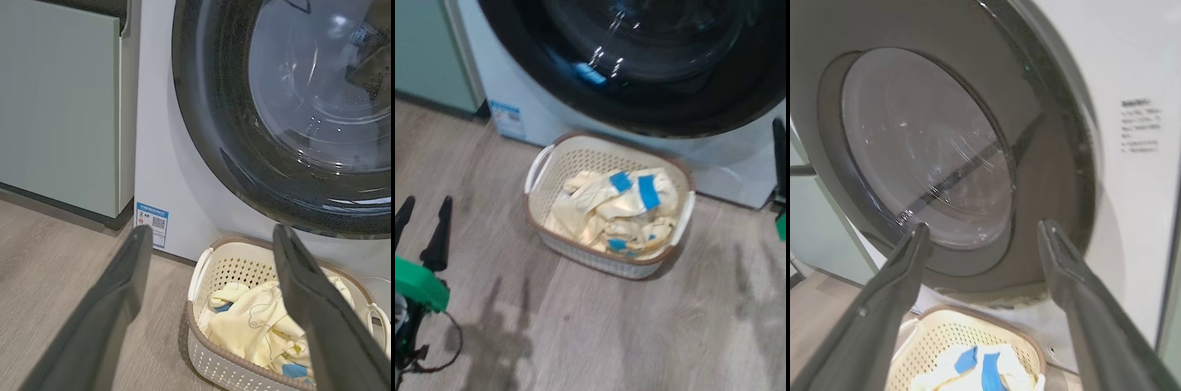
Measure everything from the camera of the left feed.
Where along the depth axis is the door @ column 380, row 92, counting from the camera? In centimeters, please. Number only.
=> 39.8
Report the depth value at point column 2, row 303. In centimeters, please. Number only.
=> 60.8
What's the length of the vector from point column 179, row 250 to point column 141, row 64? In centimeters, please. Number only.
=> 38.8
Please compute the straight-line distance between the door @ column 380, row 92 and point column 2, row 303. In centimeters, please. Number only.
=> 73.5
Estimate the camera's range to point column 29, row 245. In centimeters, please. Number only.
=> 72.4
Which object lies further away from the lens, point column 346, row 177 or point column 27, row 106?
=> point column 27, row 106
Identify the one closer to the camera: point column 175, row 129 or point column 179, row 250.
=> point column 175, row 129
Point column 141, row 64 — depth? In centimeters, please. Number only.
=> 46.5
